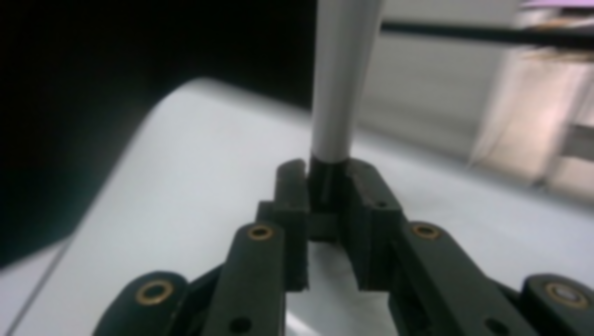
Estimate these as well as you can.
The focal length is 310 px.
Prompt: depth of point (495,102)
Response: 136.9cm

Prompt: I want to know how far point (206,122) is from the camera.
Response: 17.1cm

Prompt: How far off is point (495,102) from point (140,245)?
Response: 159.4cm

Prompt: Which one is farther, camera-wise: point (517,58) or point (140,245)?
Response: Point (517,58)

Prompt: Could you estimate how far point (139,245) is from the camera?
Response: 15.9cm

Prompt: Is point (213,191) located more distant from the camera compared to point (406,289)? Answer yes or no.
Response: Yes

